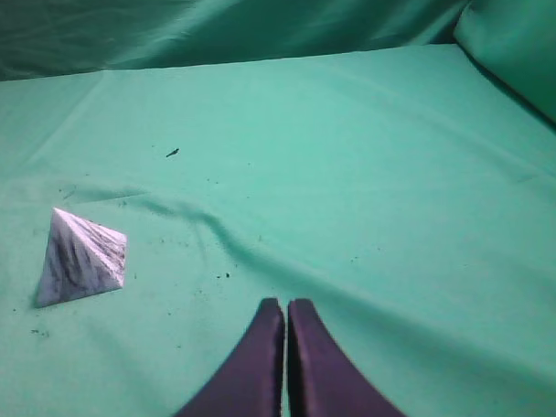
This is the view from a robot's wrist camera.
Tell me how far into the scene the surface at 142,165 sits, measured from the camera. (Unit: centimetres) 46.1 cm
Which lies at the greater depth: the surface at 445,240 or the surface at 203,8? the surface at 203,8
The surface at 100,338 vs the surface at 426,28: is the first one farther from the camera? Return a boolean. false
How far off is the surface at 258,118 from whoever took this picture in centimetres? 51.7 cm
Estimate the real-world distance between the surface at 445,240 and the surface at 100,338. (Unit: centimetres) 24.6 cm
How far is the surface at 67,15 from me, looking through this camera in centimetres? 67.6 cm
